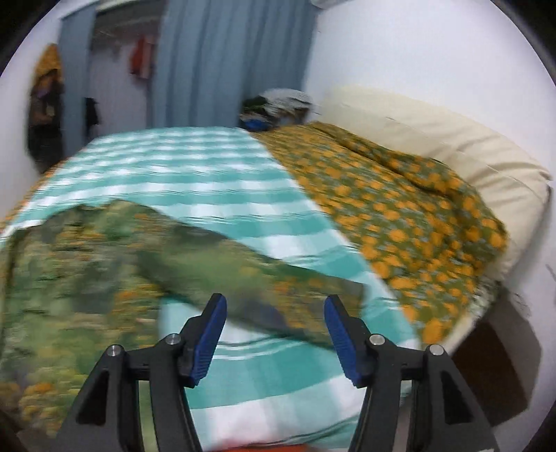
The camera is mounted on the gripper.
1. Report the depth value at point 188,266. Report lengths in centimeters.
36.6 cm
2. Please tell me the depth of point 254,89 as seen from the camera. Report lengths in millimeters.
2008 mm
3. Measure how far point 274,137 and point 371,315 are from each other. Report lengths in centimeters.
131.3 cm
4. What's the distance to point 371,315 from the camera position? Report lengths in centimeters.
34.8 cm
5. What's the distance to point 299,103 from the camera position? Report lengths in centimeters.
195.9 cm
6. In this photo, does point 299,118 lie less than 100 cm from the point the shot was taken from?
no
